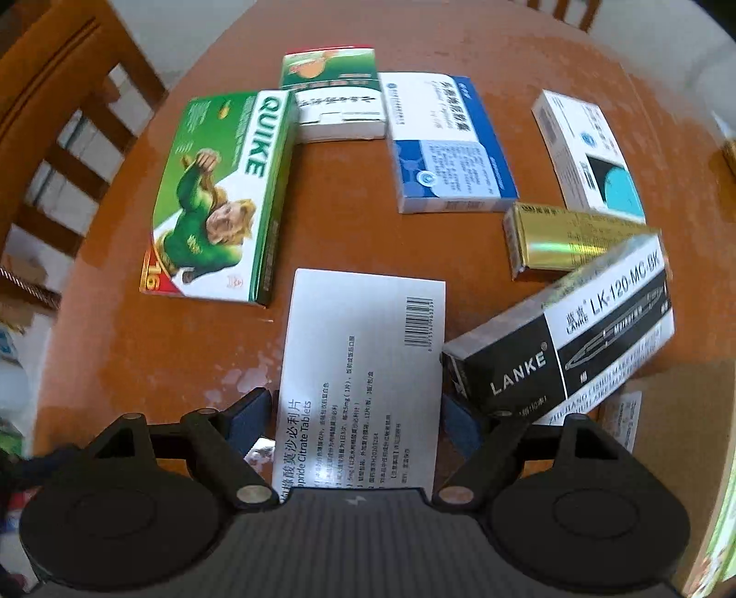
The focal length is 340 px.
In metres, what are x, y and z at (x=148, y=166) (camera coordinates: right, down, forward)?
(-0.168, -0.124, 0.223)

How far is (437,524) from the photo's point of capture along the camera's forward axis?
0.159 feet

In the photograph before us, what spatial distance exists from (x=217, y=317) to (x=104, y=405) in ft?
0.358

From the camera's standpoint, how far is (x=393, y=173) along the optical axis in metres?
0.203

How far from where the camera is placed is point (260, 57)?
0.252 m

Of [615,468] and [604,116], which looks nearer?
[615,468]

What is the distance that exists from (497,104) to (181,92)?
0.289m

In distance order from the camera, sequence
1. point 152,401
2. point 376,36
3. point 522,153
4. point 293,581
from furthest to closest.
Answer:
point 376,36 > point 522,153 > point 152,401 > point 293,581

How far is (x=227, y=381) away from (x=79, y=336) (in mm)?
135

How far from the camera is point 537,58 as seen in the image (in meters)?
0.258

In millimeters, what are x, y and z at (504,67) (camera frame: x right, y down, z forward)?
(148, -250, 249)

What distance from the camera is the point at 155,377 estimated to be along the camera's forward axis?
0.186 meters

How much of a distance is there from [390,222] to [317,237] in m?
0.044

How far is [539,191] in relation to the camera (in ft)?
0.694

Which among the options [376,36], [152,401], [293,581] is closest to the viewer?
[293,581]

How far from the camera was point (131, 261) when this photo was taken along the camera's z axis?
0.204m

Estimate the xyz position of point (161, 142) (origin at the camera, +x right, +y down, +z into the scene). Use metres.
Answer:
(-0.164, -0.150, 0.229)

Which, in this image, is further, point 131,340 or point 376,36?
point 376,36

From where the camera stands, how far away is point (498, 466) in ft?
0.211

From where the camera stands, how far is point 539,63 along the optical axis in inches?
10.08

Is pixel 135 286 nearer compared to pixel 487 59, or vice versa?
pixel 135 286

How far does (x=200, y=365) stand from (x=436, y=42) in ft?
1.186

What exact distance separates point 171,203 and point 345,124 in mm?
119
